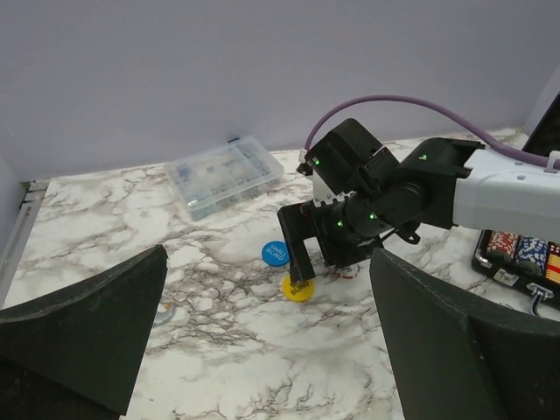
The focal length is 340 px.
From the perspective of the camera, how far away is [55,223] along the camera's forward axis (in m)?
0.611

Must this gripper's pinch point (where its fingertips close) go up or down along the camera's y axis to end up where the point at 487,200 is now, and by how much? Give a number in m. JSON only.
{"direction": "up", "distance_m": 0.030}

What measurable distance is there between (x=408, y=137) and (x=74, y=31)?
701mm

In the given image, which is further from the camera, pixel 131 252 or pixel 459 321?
pixel 131 252

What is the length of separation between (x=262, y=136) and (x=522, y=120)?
0.678 meters

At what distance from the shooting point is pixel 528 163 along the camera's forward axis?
27.4 cm

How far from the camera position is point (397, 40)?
64.7cm

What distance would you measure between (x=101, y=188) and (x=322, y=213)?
0.472 metres

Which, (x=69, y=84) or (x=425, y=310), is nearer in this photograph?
(x=425, y=310)

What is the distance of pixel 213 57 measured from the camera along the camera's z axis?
23.62 inches

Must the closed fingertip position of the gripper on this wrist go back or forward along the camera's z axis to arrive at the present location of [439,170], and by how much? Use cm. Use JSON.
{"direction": "forward", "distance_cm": 14.6}

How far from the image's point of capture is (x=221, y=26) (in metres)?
0.566

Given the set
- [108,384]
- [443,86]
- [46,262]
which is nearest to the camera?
[108,384]

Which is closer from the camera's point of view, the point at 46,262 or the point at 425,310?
the point at 425,310

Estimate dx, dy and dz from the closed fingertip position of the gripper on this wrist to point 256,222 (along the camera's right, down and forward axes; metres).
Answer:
(-0.040, -0.003, 0.474)

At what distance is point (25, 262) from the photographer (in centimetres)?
55.3

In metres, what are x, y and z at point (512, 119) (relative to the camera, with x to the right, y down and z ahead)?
(0.583, -0.240, 0.860)

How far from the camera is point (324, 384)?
43.6 centimetres

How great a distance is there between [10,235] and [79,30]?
0.379m

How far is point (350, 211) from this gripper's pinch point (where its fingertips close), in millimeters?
254

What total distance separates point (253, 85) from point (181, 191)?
0.244 meters

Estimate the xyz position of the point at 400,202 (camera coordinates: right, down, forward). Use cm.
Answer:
(11.0, -1.1, 31.9)

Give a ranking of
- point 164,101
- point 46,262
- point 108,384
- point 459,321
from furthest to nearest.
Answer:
point 164,101 → point 46,262 → point 108,384 → point 459,321

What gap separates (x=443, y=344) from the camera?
0.084m

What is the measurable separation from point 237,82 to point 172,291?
1.293 feet

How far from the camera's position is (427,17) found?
2.058 feet

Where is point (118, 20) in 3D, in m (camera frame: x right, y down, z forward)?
(-0.255, -0.302, 0.528)
